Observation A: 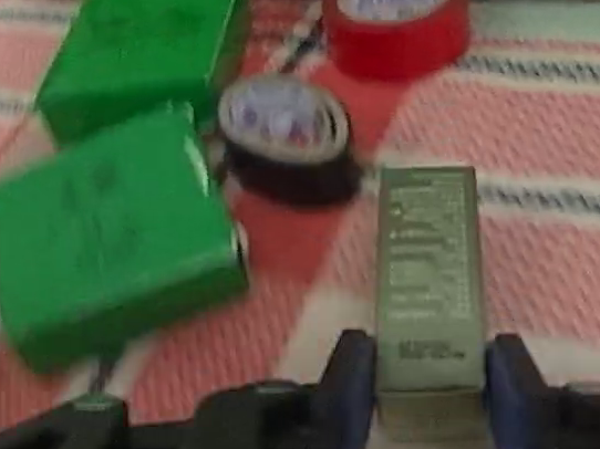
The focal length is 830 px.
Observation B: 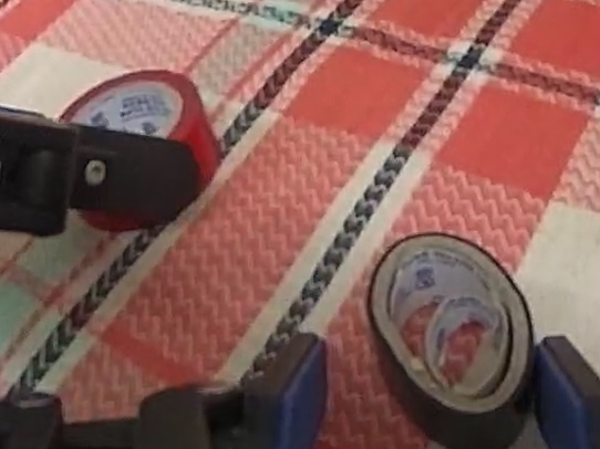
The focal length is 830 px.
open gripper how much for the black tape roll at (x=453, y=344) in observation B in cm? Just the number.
2.4

